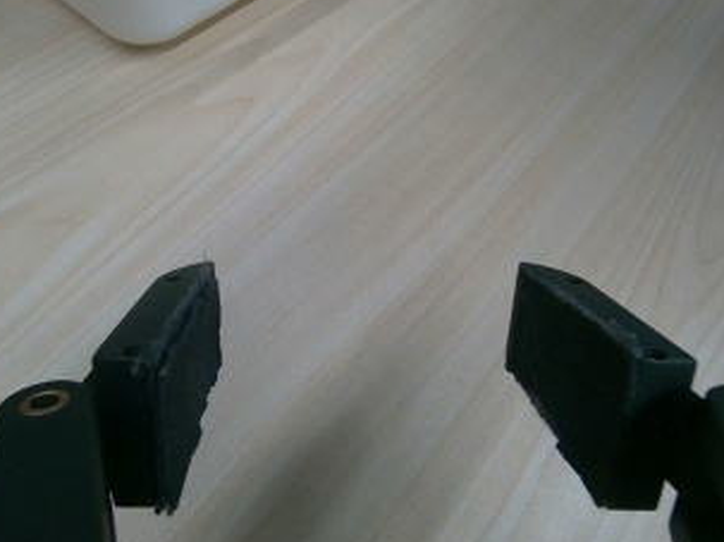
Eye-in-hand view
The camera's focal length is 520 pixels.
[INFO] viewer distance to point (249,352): 15.4 centimeters
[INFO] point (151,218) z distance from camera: 17.0 centimeters
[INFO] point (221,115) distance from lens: 19.6 centimeters
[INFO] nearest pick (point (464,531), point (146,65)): Point (464,531)
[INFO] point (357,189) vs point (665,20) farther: Point (665,20)
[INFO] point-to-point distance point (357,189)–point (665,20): 18.9 centimeters
